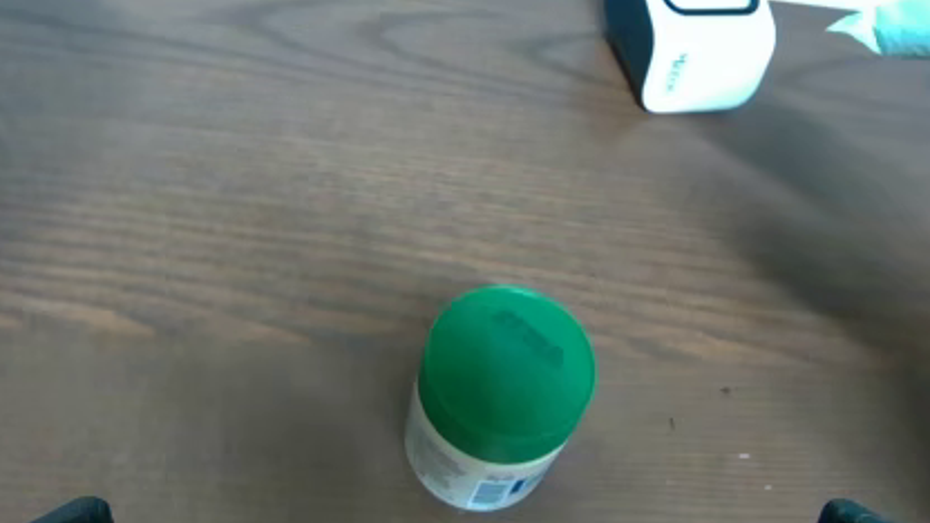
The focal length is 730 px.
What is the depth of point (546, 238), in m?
0.42
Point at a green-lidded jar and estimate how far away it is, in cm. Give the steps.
Location: (504, 392)
Endpoints: (424, 363), (568, 435)
Span in the image = √((568 − 424)² + (435 − 363)²) = 161 px
Real span ≈ 5.9 cm
Depth = focal length × real span ÷ span in the image = 730 × 5.9 ÷ 161 = 26.8 cm
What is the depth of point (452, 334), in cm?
27.4
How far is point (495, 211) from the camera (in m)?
0.43
